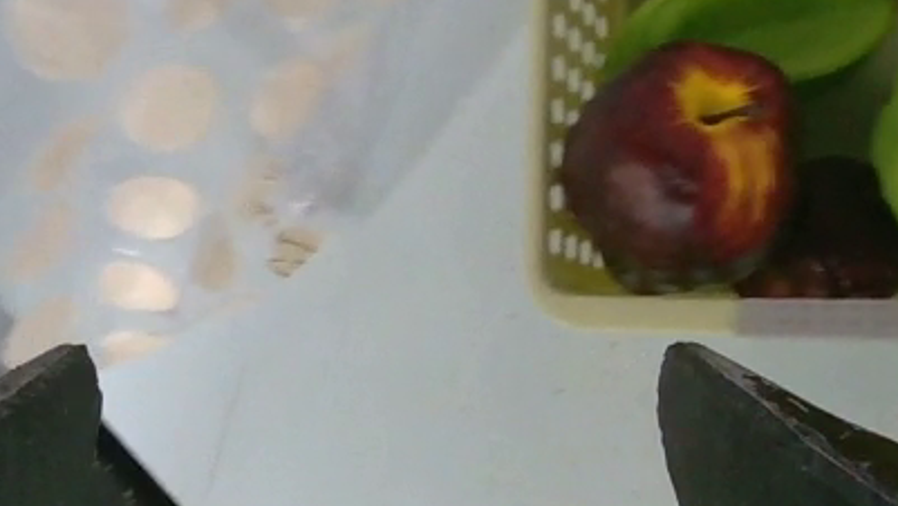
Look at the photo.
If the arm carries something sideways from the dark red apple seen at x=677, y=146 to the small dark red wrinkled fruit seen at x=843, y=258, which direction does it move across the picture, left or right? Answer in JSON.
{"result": "right"}
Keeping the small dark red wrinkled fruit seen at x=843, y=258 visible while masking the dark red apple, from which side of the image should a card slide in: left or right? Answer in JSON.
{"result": "left"}
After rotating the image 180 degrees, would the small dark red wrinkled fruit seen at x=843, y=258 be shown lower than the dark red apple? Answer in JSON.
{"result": "no"}
